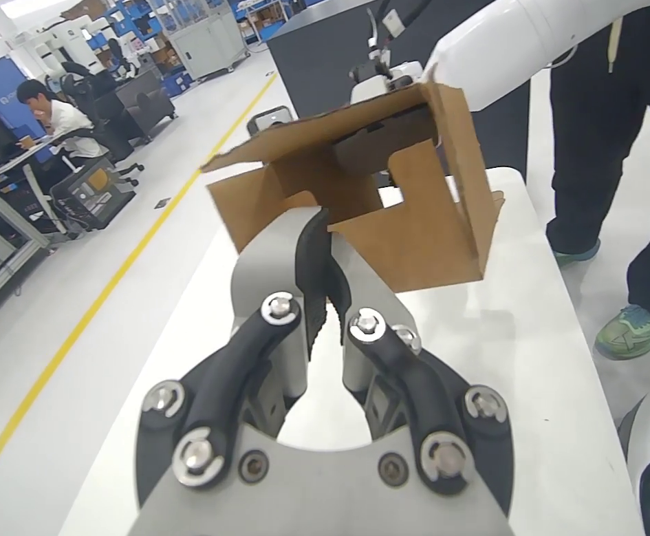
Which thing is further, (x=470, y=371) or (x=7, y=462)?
(x=7, y=462)

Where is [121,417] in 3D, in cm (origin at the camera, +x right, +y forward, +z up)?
(-29.3, 47.7, -21.5)

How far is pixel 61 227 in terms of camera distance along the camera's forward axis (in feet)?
8.214

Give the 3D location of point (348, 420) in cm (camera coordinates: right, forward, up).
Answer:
(2.5, 37.1, -16.6)

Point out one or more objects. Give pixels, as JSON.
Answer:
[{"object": "carton", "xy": [415, 214]}]

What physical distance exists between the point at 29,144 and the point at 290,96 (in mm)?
2500

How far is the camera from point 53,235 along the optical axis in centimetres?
260.9

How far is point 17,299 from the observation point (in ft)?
7.404

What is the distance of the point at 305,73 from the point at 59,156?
263.6 centimetres

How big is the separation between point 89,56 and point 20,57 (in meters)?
1.758

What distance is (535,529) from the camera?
260 millimetres

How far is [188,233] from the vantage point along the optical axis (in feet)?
6.684

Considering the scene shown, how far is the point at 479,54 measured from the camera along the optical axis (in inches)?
11.90

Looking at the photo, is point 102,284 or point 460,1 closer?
point 460,1

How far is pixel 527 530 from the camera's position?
10.30 inches

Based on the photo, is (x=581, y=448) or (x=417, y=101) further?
(x=581, y=448)

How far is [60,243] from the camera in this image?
265.6cm

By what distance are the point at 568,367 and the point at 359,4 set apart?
3.222ft
